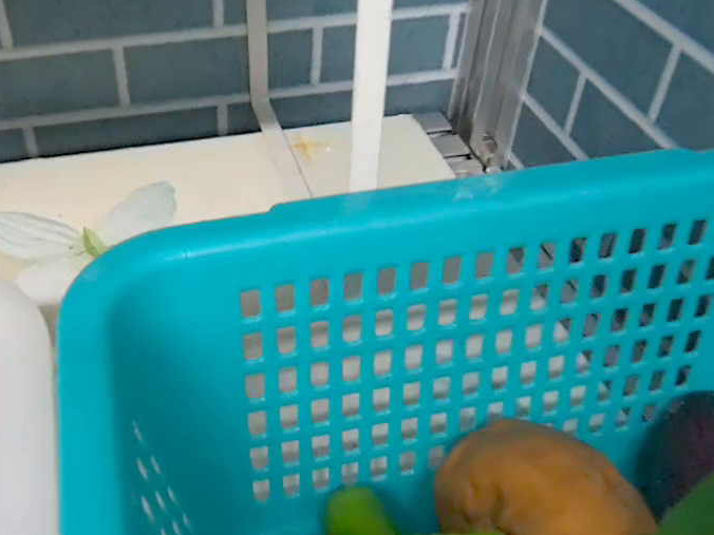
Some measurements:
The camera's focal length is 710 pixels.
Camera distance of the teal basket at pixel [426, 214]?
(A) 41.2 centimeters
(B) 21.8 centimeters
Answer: (B)
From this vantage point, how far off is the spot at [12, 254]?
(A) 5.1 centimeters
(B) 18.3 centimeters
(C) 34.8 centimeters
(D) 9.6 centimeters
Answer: (C)
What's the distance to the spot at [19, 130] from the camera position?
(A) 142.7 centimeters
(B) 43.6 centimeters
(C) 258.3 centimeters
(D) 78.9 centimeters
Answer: (B)
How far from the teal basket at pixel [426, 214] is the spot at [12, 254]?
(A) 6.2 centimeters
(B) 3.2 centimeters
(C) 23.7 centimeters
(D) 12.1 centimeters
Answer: (C)
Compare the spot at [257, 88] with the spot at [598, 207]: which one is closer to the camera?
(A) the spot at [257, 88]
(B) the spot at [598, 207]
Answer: (B)
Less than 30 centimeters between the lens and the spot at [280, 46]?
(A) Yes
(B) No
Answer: (B)
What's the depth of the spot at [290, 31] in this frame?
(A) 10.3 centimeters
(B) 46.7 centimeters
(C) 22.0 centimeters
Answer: (B)
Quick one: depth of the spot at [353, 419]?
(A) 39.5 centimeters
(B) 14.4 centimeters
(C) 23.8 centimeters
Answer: (C)
